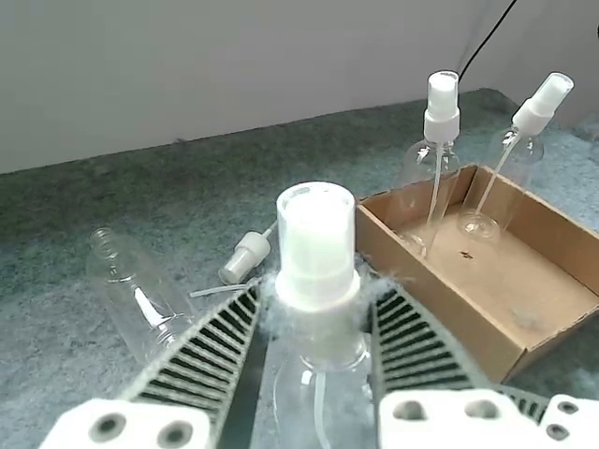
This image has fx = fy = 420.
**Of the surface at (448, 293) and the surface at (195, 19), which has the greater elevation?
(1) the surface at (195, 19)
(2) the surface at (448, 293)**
1

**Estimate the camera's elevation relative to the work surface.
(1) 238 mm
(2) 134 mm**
1

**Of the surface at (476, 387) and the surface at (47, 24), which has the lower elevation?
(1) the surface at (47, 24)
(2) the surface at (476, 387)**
1

